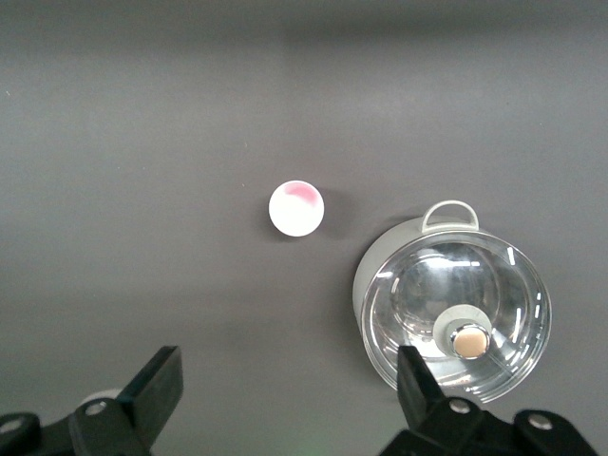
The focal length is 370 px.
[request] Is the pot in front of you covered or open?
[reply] The pot is covered, with its lid resting on top.
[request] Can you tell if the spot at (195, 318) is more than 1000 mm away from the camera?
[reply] No.
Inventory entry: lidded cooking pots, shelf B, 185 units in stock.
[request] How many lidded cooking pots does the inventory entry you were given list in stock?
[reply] 185 units
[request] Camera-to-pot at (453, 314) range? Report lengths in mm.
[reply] 435 mm.
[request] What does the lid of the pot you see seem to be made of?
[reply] It seems to be made of clear glass, with a knob in the middle.
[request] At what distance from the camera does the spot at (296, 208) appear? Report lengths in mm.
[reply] 548 mm.
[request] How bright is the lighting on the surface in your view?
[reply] Rather dim
